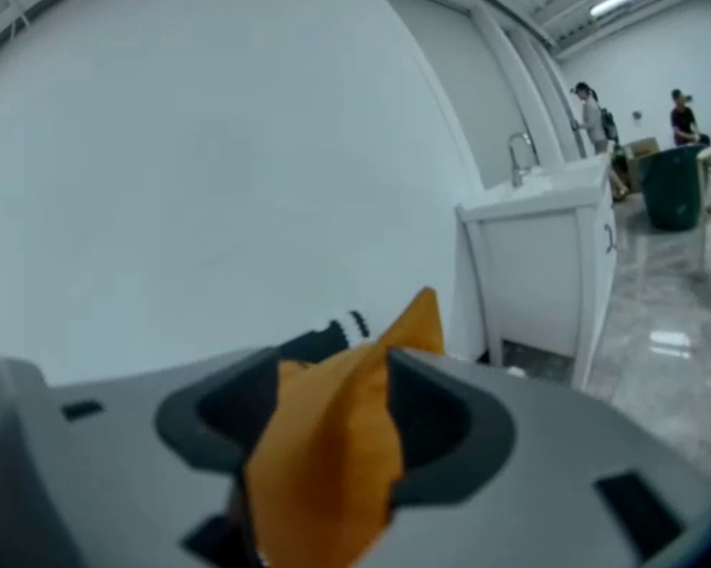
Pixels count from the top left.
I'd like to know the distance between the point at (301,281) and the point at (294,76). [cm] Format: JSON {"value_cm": 66.7}
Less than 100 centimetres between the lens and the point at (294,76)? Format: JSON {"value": true}
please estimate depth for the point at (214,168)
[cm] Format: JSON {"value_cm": 44.2}
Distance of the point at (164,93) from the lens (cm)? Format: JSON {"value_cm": 32.1}
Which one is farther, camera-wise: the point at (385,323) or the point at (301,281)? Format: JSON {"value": "point at (385,323)"}
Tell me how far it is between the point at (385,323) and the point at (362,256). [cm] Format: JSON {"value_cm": 23.8}
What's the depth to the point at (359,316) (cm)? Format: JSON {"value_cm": 62.0}
